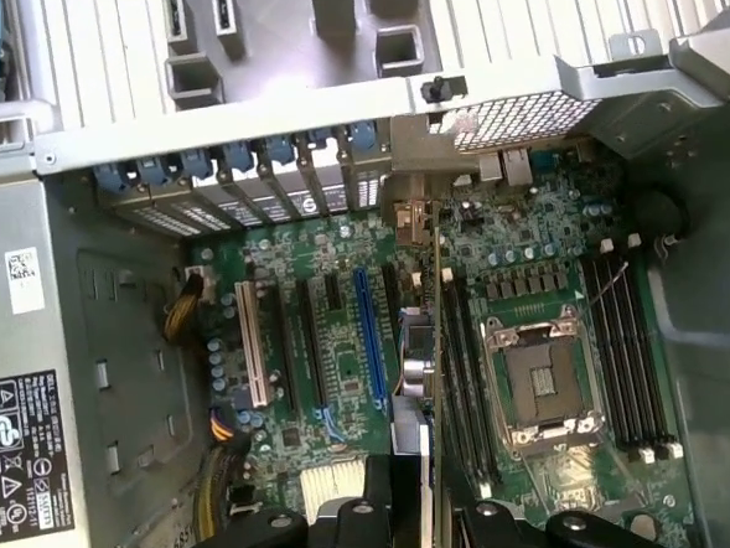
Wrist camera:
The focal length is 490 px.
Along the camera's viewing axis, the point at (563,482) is 0.33 m out.
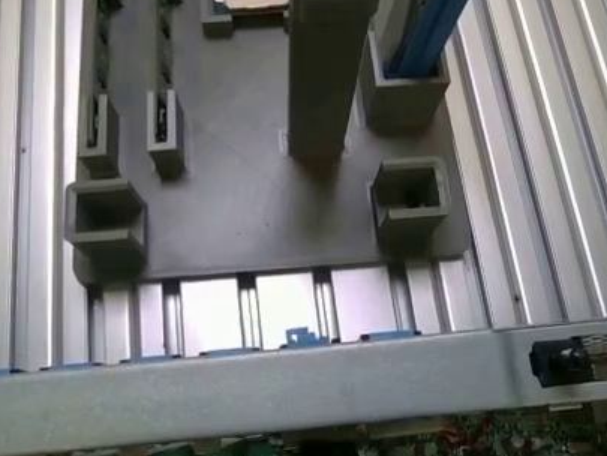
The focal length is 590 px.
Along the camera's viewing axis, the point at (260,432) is 0.12 m out.
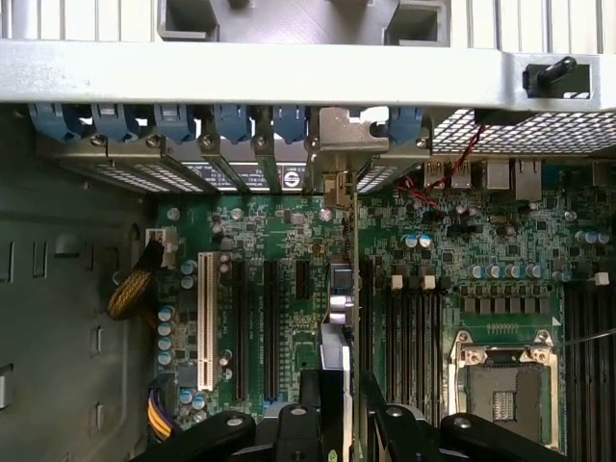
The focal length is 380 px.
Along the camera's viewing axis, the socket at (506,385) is 0.25 m out.
